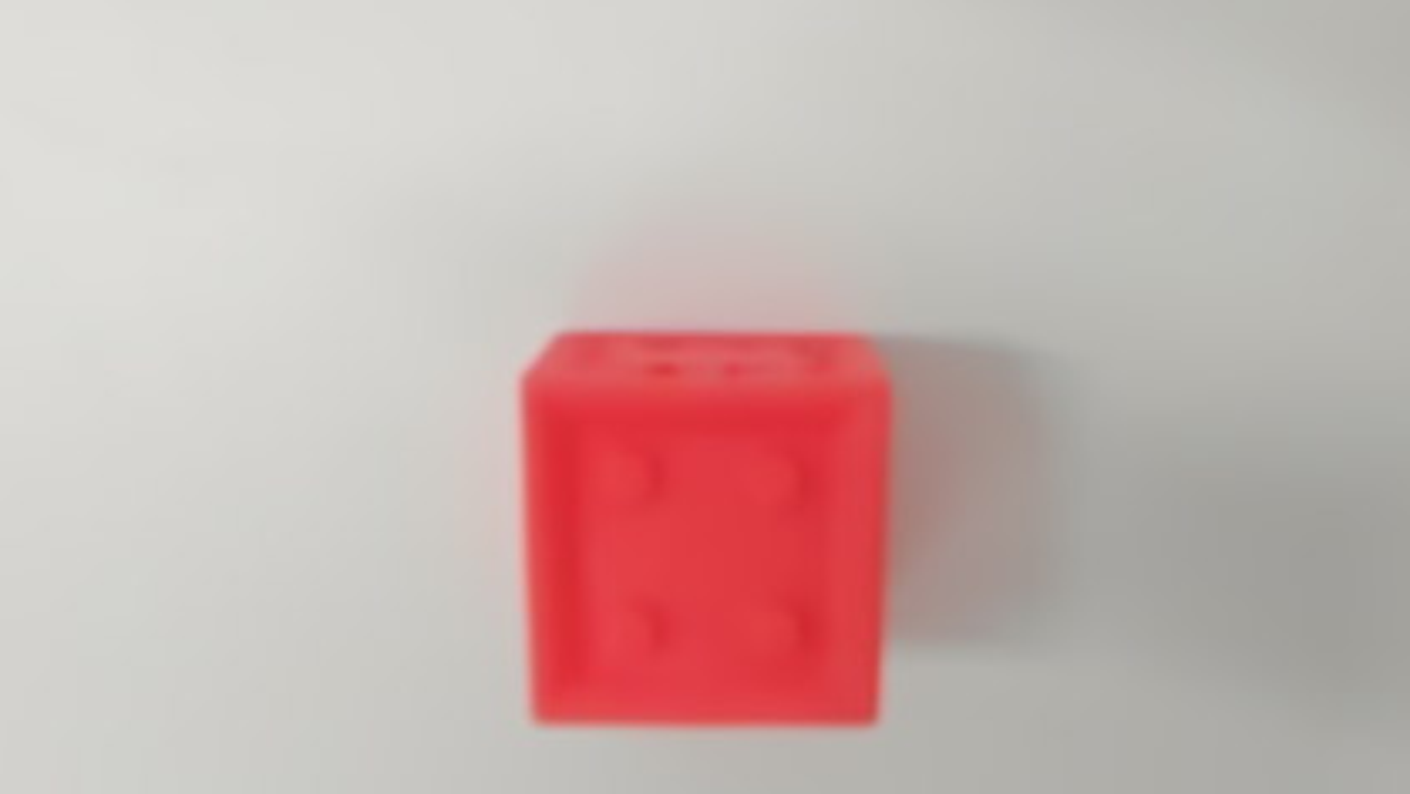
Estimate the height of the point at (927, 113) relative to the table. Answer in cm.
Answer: 0.0 centimeters
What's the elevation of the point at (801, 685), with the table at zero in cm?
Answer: 5.1 centimeters
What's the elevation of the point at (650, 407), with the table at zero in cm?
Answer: 5.1 centimeters
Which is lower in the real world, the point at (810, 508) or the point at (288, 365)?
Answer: The point at (288, 365)
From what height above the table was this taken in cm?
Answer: 29.8 centimeters
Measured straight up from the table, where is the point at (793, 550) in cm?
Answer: 5.0 centimeters
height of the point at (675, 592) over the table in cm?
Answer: 5.1 centimeters
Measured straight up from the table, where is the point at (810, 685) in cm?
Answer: 5.1 centimeters
